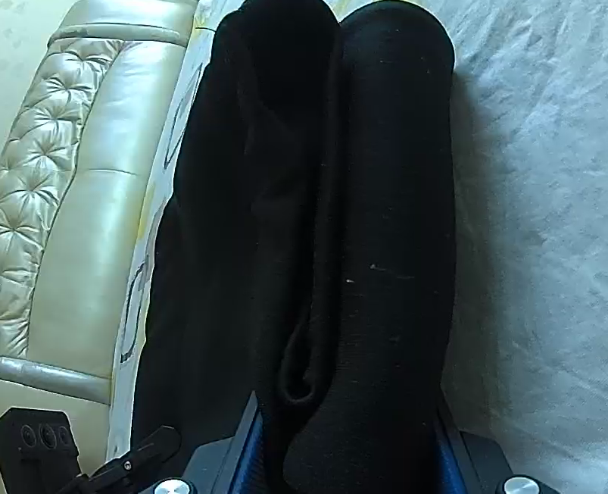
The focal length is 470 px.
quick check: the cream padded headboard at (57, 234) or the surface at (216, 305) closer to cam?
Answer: the surface at (216, 305)
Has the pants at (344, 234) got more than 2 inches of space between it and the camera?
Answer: yes
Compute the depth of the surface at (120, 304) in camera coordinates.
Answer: 45.2 inches
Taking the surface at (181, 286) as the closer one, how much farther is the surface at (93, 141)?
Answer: 41.4 inches
